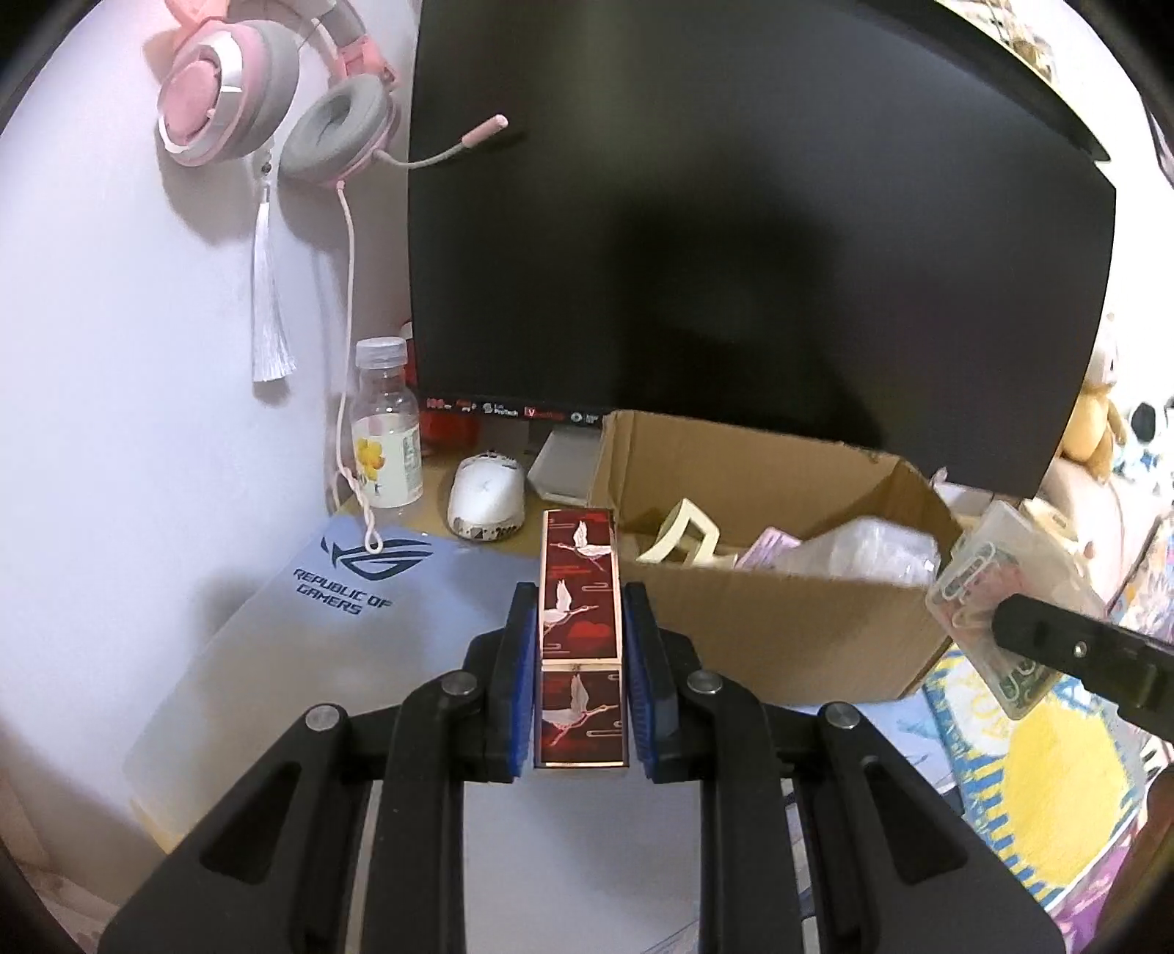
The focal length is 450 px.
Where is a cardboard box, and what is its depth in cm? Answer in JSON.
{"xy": [800, 641], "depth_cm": 18.2}
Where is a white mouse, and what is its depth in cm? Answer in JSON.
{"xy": [486, 505], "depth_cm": 34.5}
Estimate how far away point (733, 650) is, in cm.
19.1
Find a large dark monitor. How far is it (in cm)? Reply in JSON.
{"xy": [837, 220], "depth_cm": 21.7}
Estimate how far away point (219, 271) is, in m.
0.213
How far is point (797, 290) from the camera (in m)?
0.250
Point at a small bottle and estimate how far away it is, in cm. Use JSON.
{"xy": [385, 412], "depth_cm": 31.6}
